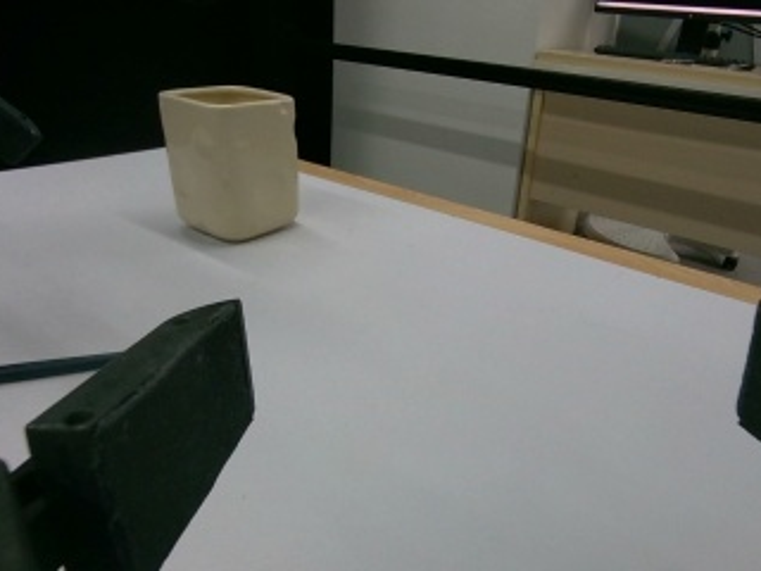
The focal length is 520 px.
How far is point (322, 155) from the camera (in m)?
1.653
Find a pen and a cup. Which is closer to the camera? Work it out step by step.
Pen: at (29, 372), depth ≈ 25.0 cm
Cup: at (231, 160), depth ≈ 37.9 cm
Depths: 25.0 < 37.9
Closer to the camera: pen
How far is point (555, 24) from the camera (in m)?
1.487
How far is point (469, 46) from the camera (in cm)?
150.3
